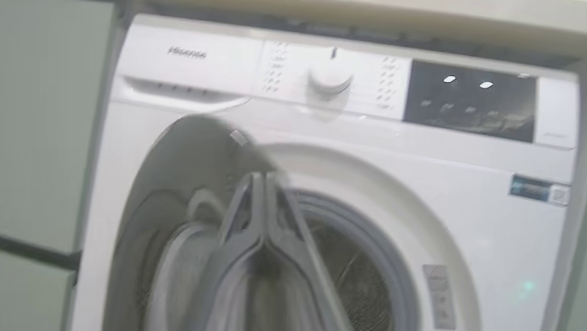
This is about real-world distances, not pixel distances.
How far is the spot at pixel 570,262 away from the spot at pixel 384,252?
About 0.225 m

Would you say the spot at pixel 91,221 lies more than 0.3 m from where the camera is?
Yes

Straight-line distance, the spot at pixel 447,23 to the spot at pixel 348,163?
About 0.212 m

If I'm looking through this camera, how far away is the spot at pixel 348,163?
About 0.490 m

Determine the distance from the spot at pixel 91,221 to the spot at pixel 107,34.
About 0.274 m

